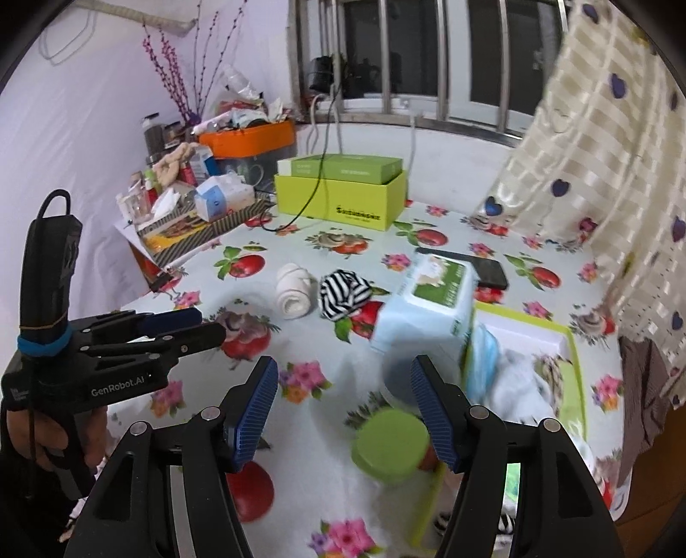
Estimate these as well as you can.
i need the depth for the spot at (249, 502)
166 mm

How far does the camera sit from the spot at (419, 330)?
250 mm

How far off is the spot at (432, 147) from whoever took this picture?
518 mm

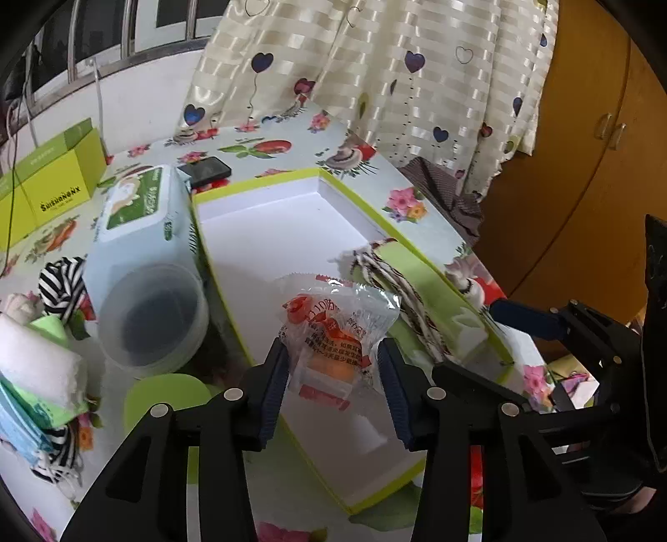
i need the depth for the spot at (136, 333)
102 mm

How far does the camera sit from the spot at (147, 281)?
120 mm

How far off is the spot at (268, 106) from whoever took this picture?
439 mm

